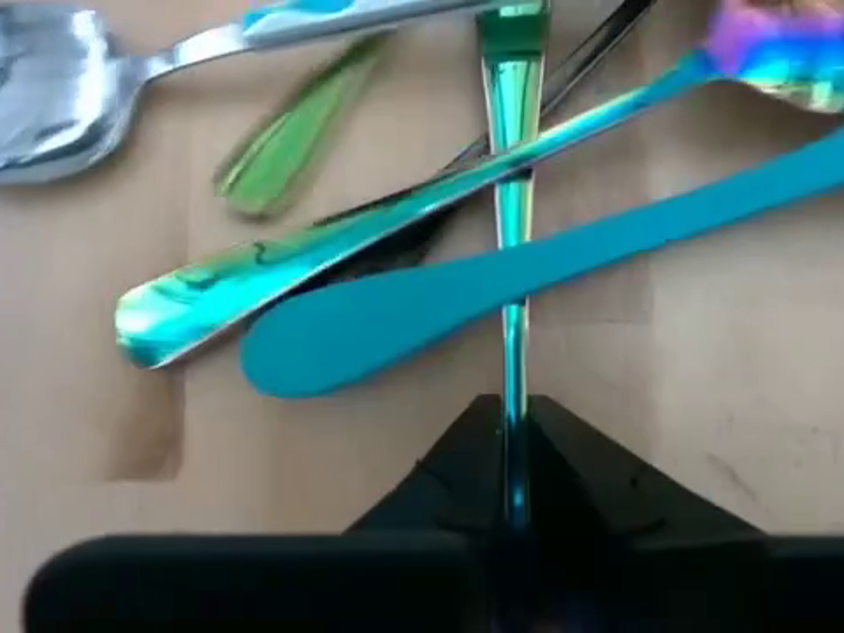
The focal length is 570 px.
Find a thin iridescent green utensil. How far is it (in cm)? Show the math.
Location: (271, 166)
Opposite edges: (235, 212), (378, 33)
Size in pixels = √((378 - 235)² + (212 - 33)²) = 229 px
Actual size ≈ 4.4 cm
Distance from the camera = focal length × actual size / size in pixels = 570 × 4.4 / 229 = 11.0 cm
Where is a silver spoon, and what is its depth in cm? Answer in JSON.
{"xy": [18, 81], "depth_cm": 10.4}
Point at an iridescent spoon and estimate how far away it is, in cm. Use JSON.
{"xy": [814, 53], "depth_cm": 10.0}
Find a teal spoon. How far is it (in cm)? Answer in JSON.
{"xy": [361, 324], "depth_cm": 9.9}
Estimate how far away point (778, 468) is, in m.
0.110
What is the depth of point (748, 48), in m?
0.100
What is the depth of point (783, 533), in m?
0.109
